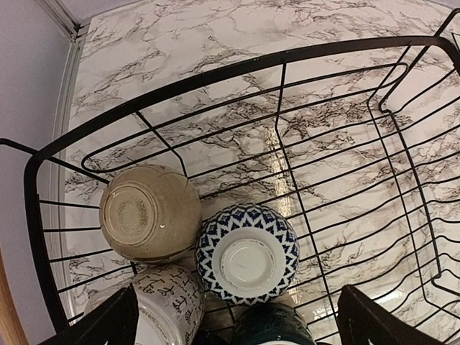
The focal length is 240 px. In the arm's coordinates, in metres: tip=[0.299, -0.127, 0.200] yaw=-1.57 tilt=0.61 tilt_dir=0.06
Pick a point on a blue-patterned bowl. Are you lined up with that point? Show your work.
Blue-patterned bowl: pixel (248, 244)
Where the gripper would land if it went straight down: (243, 260)
Error right in the picture ≈ 0.005 m
Error up in the picture ≈ 0.014 m
Picture right, in the arm's axes = (cos(yaw), sin(yaw)) = (cos(-1.57), sin(-1.57)) = (0.001, -1.000)
Picture up, in the arm's axes = (-sin(yaw), cos(yaw)) = (1.000, 0.001)
Move = error right × picture right + error up × picture up = 0.005 × (0.001, -1.000) + 0.014 × (1.000, 0.001) = (0.014, -0.005) m
Goal = tip + move = (0.299, -0.127) + (0.014, -0.005) = (0.313, -0.132) m
Distance to move = √(0.014² + (-0.005)²) = 0.015 m
Lined up (within 0.02 m)? 0.015 < 0.02, so yes
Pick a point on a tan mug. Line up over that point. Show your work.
Tan mug: pixel (151, 205)
Where the gripper would land if it went straight down: (243, 260)
Error right in the picture ≈ -0.081 m
Error up in the picture ≈ 0.050 m
Picture right, in the arm's axes = (cos(yaw), sin(yaw)) = (cos(-1.57), sin(-1.57)) = (0.001, -1.000)
Picture up, in the arm's axes = (-sin(yaw), cos(yaw)) = (1.000, 0.001)
Move = error right × picture right + error up × picture up = -0.081 × (0.001, -1.000) + 0.050 × (1.000, 0.001) = (0.050, 0.081) m
Goal = tip + move = (0.299, -0.127) + (0.050, 0.081) = (0.349, -0.046) m
Distance to move = √(0.050² + 0.081²) = 0.095 m
Lined up already (within 0.02 m)? 0.095 ≥ 0.02, so no
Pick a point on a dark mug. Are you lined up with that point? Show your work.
Dark mug: pixel (269, 323)
Where the gripper would land if it went straight down: (243, 260)
Error right in the picture ≈ 0.024 m
Error up in the picture ≈ -0.061 m
Picture right, in the arm's axes = (cos(yaw), sin(yaw)) = (cos(-1.57), sin(-1.57)) = (0.001, -1.000)
Picture up, in the arm's axes = (-sin(yaw), cos(yaw)) = (1.000, 0.001)
Move = error right × picture right + error up × picture up = 0.024 × (0.001, -1.000) + (-0.061) × (1.000, 0.001) = (-0.061, -0.024) m
Goal = tip + move = (0.299, -0.127) + (-0.061, -0.024) = (0.238, -0.151) m
Distance to move = √((-0.061)² + (-0.024)²) = 0.066 m
Lined up (within 0.02 m)? 0.066 ≥ 0.02, so no
